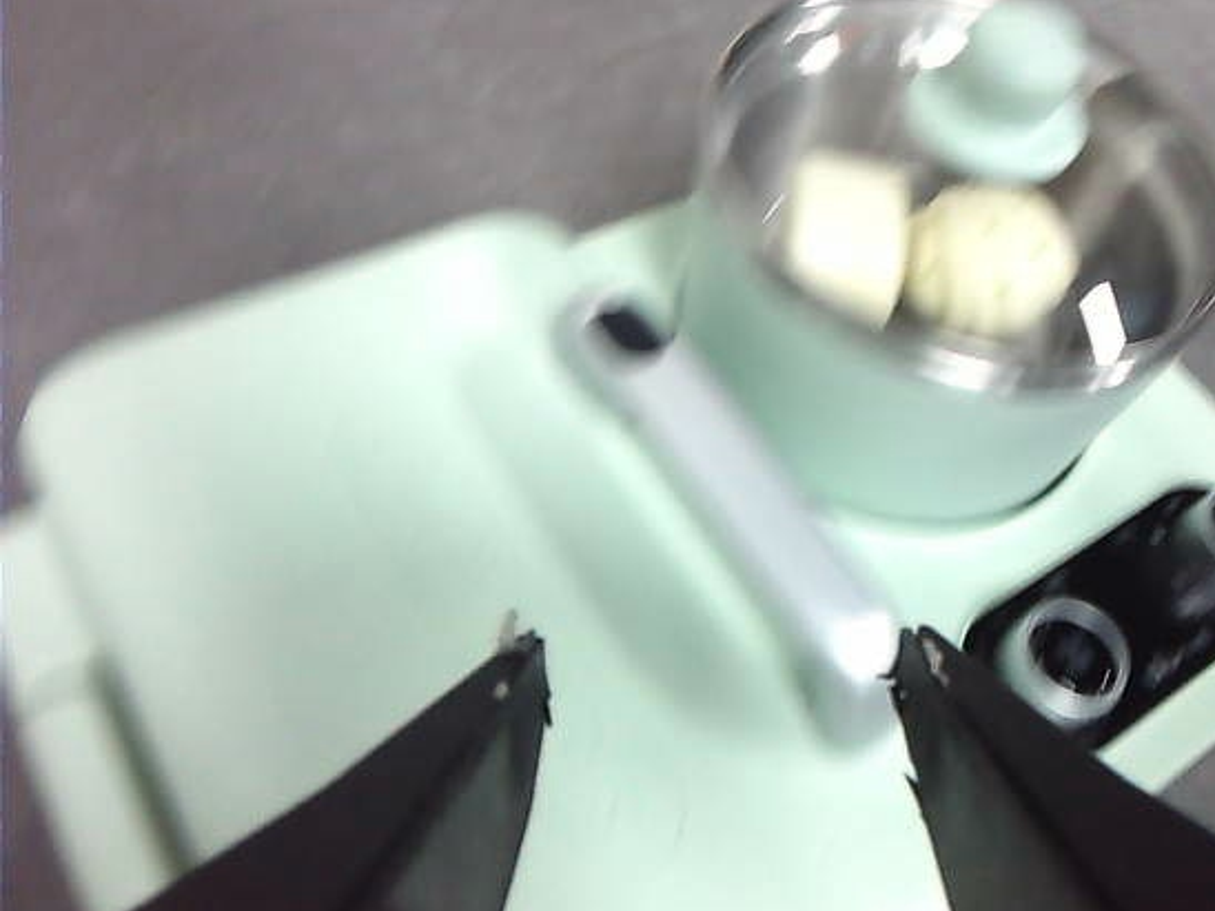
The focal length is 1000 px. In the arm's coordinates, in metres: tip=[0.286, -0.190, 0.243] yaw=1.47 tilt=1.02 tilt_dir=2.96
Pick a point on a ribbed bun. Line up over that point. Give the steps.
Ribbed bun: at (994, 260)
Spot straight below the gripper: (659, 908)
Gap right in the picture ~ 0.093 m
Gap up in the picture ~ 0.175 m
Picture right, in the arm's axes = (cos(yaw), sin(yaw)) = (cos(1.47), sin(1.47)) = (0.101, 0.995)
Picture up, in the arm's axes = (-sin(yaw), cos(yaw)) = (-0.995, 0.101)
Move = gap right * picture right + gap up * picture up = 0.093 * (0.101, 0.995) + 0.175 * (-0.995, 0.101) = (-0.165, 0.110) m
New position = tip + move = (0.286, -0.190) + (-0.165, 0.110) = (0.121, -0.080) m
Distance to move = sqrt((-0.165)**2 + 0.110**2) = 0.198 m
Lined up to begin with (within 0.02 m)? 0.198 >= 0.02, so no
